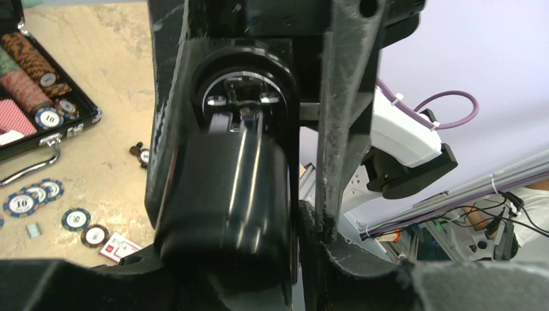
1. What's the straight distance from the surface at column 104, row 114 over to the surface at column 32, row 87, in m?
Around 0.124 m.
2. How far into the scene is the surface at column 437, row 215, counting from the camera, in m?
The surface at column 437, row 215 sits about 0.814 m away.
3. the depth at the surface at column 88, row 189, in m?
I'd estimate 0.493 m.
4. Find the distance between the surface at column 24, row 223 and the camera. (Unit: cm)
41.8 cm.
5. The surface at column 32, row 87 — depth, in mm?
Approximately 469 mm.
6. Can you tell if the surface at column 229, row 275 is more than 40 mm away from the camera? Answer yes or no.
yes
